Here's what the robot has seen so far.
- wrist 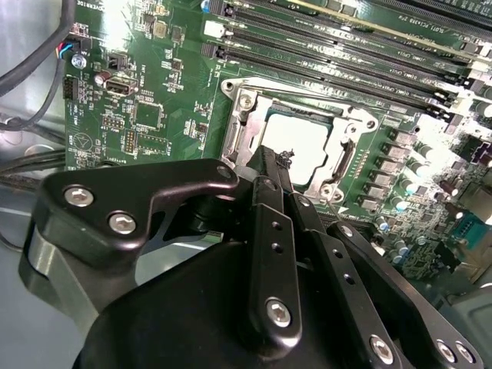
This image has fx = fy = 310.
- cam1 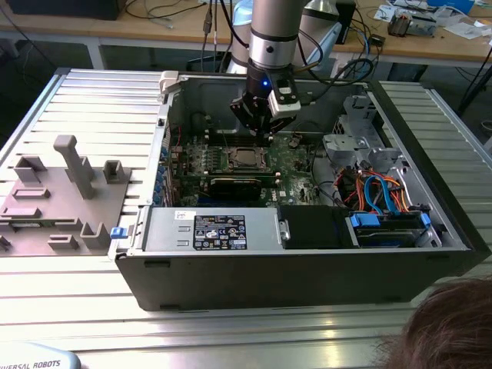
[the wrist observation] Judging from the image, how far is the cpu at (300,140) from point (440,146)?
98 mm
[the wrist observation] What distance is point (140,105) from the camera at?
189 mm
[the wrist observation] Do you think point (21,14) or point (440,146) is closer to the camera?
Point (21,14)
